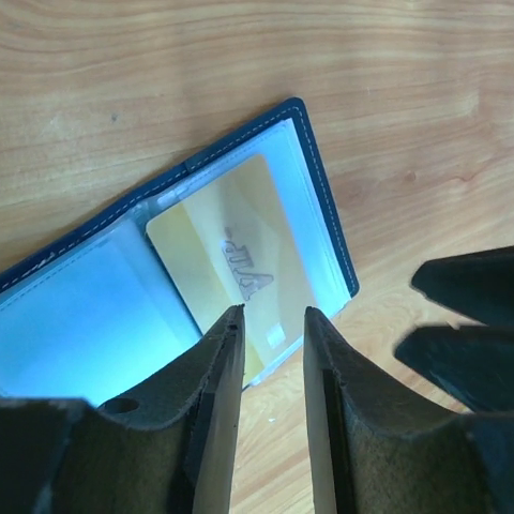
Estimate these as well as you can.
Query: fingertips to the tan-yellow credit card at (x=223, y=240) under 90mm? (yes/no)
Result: Yes
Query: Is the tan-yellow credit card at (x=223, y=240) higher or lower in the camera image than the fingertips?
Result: Higher
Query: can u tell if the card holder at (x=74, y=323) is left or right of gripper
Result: left
